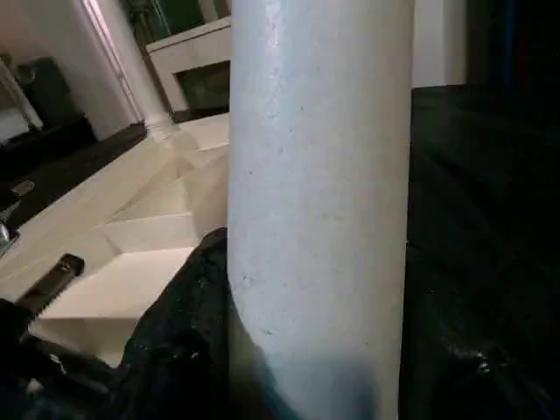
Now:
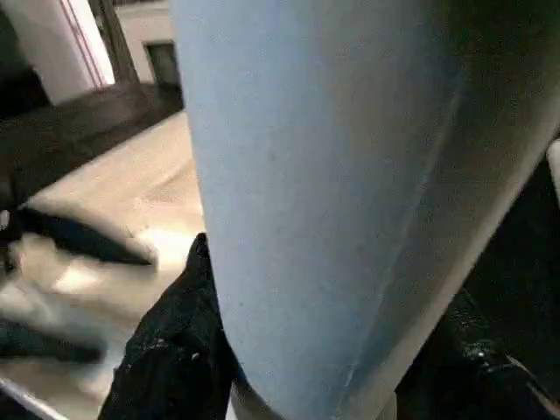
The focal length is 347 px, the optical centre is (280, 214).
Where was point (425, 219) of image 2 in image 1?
moved
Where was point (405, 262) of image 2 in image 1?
moved
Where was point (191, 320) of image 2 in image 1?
on the gripper
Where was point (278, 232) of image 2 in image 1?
moved
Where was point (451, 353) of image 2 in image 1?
on the gripper
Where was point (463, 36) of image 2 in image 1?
moved
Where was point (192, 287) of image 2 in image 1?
on the gripper
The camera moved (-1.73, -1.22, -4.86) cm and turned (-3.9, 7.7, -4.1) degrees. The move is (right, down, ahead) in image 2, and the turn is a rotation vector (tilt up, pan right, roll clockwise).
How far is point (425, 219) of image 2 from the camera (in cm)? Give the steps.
Same point in image 1: it moved, so can't triangulate
Depth by eye ~ 4.6 cm
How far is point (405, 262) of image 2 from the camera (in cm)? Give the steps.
Same point in image 1: it moved, so can't triangulate
Depth by eye ~ 5.0 cm
